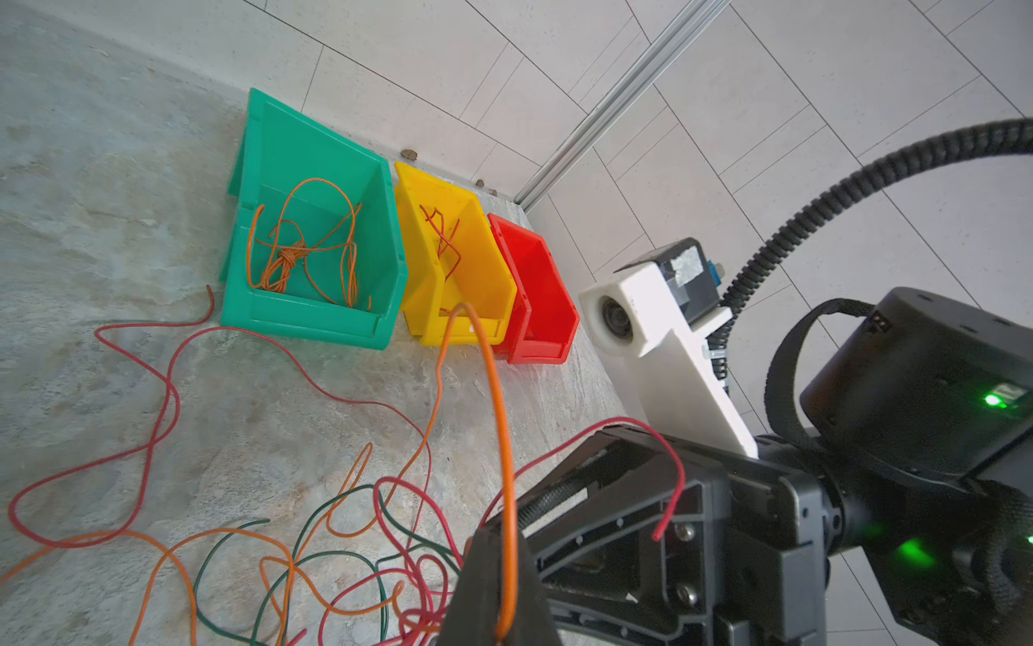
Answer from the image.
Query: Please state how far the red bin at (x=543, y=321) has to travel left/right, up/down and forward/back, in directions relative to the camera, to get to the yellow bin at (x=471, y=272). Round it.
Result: left: 10 centimeters, then up: 5 centimeters, then back: 7 centimeters
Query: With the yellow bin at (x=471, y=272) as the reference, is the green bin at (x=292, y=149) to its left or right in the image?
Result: left
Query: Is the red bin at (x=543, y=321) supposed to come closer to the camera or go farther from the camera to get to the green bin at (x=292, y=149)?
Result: closer
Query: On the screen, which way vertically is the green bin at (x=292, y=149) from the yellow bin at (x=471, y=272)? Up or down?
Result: up
